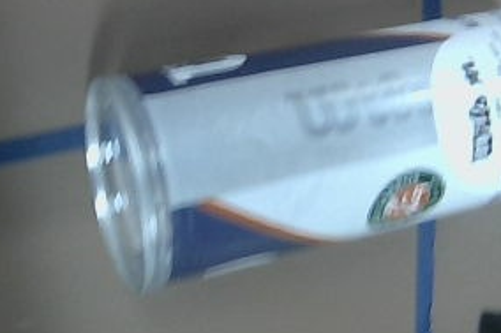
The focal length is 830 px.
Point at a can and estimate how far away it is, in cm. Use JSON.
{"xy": [230, 161], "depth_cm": 26.4}
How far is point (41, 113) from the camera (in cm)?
31.5
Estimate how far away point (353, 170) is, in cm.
27.8
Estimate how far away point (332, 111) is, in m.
0.278
